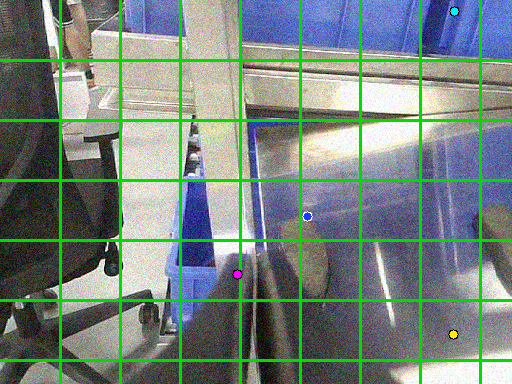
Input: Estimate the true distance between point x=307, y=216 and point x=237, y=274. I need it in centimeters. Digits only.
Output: 32
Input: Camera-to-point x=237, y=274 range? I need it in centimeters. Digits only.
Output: 10
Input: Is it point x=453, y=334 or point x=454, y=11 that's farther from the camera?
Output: point x=454, y=11
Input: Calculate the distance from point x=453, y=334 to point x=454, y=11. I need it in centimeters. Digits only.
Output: 54
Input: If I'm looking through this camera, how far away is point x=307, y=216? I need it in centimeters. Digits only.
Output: 42
